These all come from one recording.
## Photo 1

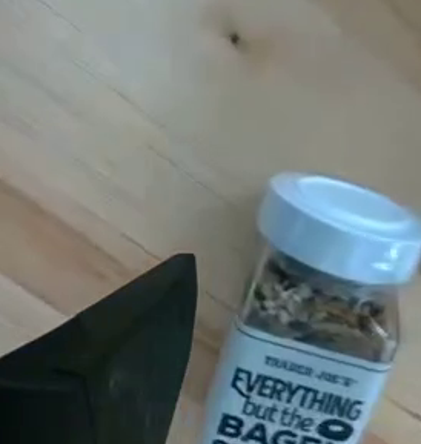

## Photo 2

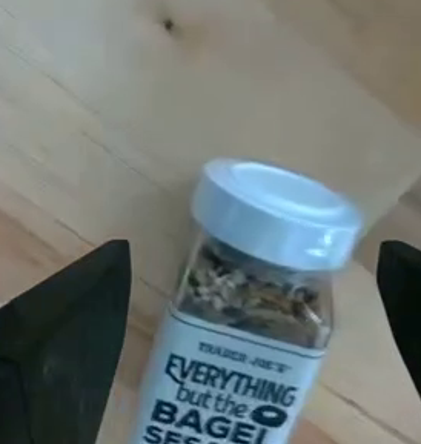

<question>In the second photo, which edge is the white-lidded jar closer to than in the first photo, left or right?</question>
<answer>left</answer>
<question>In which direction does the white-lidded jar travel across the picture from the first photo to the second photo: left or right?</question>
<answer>left</answer>
